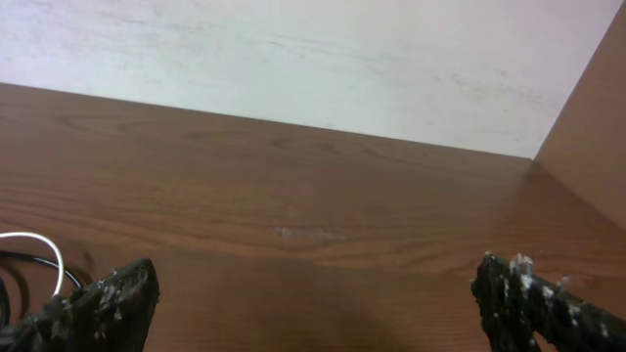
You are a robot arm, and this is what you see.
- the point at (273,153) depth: 19.7 inches
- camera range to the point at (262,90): 22.5 inches
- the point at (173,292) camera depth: 10.6 inches
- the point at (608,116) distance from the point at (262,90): 23.2 inches
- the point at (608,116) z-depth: 20.7 inches
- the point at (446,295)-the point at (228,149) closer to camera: The point at (446,295)
